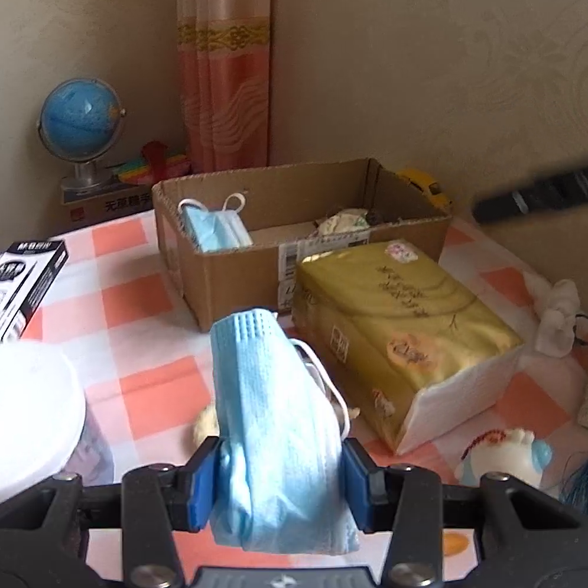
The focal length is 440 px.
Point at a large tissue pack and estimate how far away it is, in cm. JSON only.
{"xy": [424, 357], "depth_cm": 22.6}
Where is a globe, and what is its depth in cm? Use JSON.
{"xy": [79, 123], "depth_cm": 84.6}
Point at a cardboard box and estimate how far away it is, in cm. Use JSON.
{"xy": [289, 197], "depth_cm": 42.1}
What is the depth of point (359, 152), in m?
0.643
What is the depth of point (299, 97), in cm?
74.2
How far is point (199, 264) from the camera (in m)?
0.282
